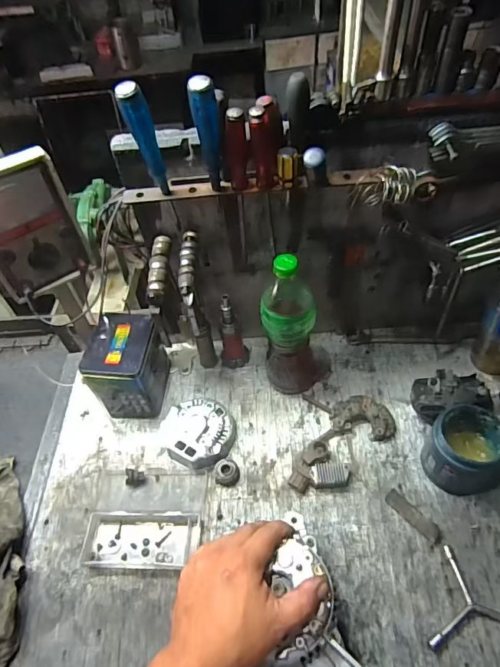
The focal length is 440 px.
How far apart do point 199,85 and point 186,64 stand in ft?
7.729

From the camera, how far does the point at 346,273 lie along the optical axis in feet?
2.286

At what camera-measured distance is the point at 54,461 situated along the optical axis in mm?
723

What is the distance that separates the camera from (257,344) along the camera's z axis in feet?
2.733

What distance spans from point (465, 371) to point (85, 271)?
63.4 cm

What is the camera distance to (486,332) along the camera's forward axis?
2.291 feet

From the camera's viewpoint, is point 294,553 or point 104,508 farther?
point 104,508

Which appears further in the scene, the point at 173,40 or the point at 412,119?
the point at 173,40

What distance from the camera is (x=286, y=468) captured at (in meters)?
0.679

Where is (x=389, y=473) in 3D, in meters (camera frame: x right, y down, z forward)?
(0.206, 0.208, 0.659)

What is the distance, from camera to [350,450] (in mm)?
689

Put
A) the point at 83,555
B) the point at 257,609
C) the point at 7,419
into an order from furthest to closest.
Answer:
the point at 7,419, the point at 83,555, the point at 257,609

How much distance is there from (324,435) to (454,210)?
0.383 meters

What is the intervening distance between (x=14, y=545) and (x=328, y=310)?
60.1cm

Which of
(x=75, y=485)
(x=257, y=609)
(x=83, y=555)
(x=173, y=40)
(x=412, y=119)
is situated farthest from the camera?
(x=173, y=40)

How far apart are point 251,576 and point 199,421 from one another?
313mm

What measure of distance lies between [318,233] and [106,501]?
508 millimetres

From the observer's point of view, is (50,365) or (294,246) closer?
(294,246)

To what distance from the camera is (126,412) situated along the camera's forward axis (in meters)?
0.760

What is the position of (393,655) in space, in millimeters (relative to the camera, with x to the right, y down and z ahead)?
(169, 378, 522)

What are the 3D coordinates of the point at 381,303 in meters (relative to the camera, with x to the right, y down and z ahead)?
(0.232, -0.052, 0.782)

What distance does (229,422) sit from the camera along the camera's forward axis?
707 millimetres

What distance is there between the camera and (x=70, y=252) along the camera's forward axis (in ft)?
2.028
